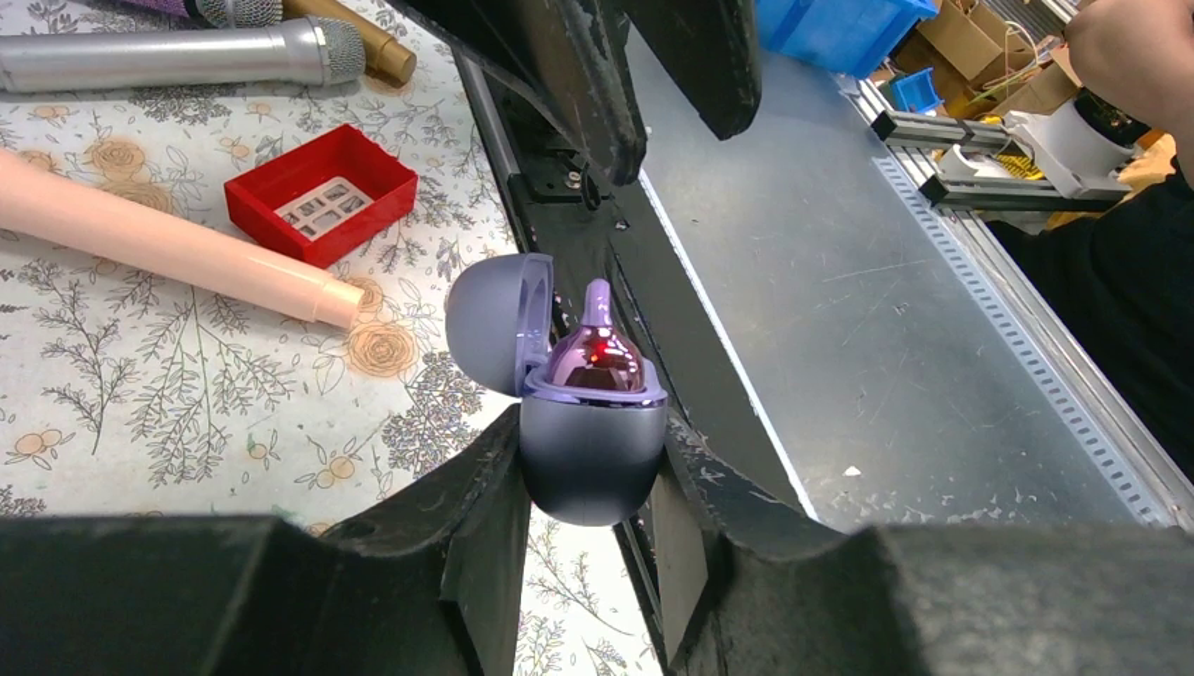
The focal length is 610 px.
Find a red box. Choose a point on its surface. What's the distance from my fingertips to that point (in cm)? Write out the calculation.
Where the fingertips would meet: at (591, 420), depth ≈ 14.9 cm
Red box: at (341, 155), depth ≈ 41.7 cm
Ahead = object depth − fingertip depth = 41.7 − 14.9 = 26.8 cm
Right of the fingertips ≈ -17.7 cm
Down from the fingertips ≈ -14.9 cm
Total distance = √(ahead² + right² + down²) = √(26.8² + (-17.7)² + (-14.9)²) = 35.4 cm
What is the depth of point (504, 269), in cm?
10.8
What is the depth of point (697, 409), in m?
0.419
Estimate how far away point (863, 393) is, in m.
0.488
